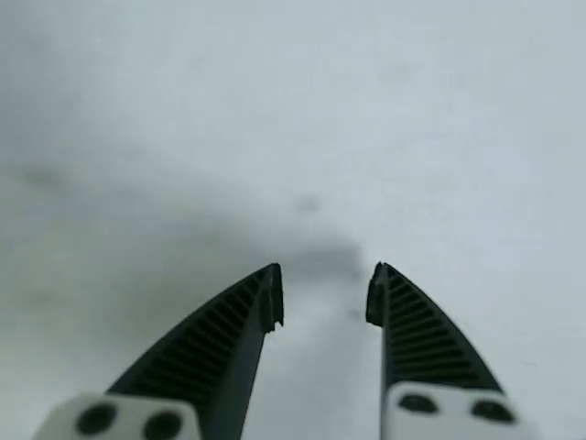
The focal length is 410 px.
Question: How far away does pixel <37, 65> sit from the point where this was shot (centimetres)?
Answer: Depth: 11.5 cm.

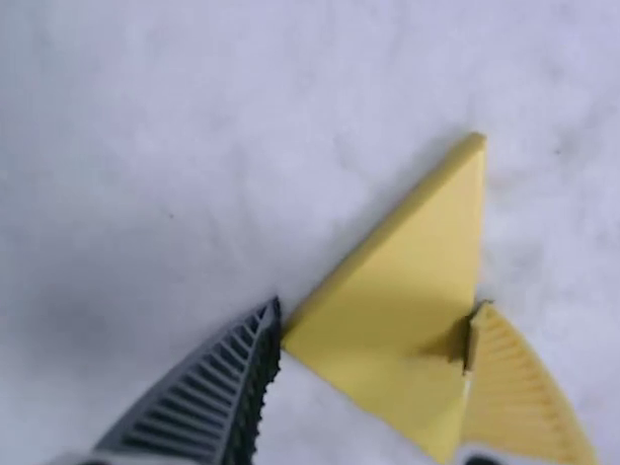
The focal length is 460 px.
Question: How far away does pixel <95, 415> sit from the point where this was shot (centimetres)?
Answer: Depth: 13.1 cm.

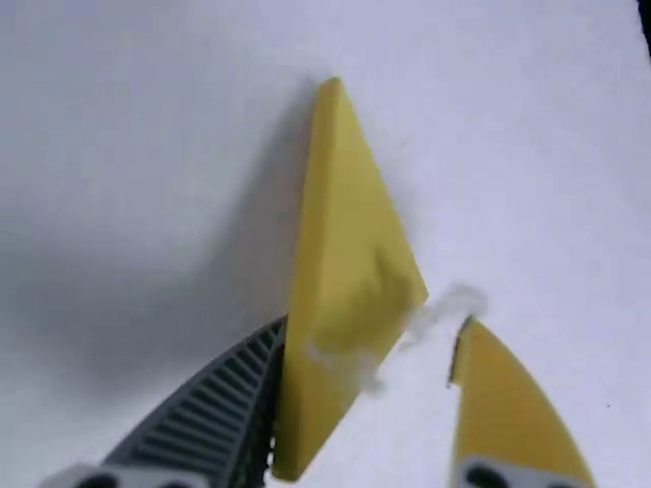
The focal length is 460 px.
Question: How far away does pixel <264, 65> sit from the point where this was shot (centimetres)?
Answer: Depth: 11.9 cm.

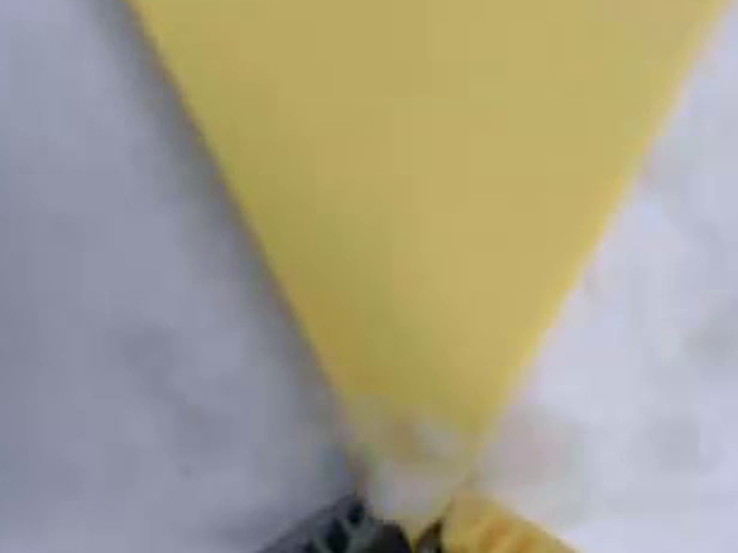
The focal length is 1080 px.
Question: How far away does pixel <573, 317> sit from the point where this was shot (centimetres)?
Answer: Depth: 10.7 cm.

